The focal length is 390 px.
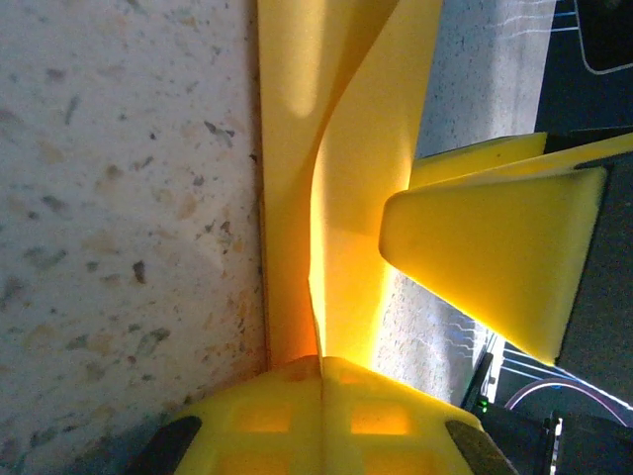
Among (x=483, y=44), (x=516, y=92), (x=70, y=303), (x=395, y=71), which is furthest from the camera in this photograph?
(x=516, y=92)

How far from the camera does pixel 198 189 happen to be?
0.208 ft

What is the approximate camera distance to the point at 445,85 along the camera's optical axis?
0.530ft

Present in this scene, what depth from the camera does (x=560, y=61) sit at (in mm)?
531

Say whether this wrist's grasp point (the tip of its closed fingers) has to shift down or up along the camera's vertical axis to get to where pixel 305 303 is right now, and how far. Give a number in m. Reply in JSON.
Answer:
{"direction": "up", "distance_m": 0.019}

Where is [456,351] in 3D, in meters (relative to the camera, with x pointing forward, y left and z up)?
(0.294, -0.107, -0.088)

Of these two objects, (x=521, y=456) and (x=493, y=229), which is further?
(x=521, y=456)

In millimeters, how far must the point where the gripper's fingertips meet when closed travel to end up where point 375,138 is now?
62

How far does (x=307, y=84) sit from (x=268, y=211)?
2.7 centimetres

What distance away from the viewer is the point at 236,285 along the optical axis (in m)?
0.075

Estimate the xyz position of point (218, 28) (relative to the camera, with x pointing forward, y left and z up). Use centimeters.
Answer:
(6.1, 1.6, 3.3)

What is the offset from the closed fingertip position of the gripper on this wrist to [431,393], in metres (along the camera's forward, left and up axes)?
(0.152, -0.073, -0.066)

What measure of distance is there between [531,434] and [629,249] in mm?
363

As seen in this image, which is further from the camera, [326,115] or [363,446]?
[326,115]

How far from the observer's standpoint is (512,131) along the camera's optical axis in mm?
342

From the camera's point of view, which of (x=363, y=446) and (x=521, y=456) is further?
(x=521, y=456)

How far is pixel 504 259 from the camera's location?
69 millimetres

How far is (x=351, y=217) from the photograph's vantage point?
98 millimetres

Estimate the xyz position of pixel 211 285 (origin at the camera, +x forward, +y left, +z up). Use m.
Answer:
(0.070, 0.019, -0.009)

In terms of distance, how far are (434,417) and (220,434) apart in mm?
35

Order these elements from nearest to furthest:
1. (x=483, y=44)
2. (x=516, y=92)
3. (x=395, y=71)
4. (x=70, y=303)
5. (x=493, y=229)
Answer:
(x=70, y=303) < (x=493, y=229) < (x=395, y=71) < (x=483, y=44) < (x=516, y=92)

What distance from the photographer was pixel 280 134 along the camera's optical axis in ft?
0.247

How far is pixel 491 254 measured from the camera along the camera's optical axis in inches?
2.79

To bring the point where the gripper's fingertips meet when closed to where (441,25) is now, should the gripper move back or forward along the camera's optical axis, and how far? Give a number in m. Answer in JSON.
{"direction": "forward", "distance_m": 0.052}

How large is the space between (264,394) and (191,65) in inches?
2.28

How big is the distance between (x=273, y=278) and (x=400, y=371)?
4.73 inches

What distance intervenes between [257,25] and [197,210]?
0.035m
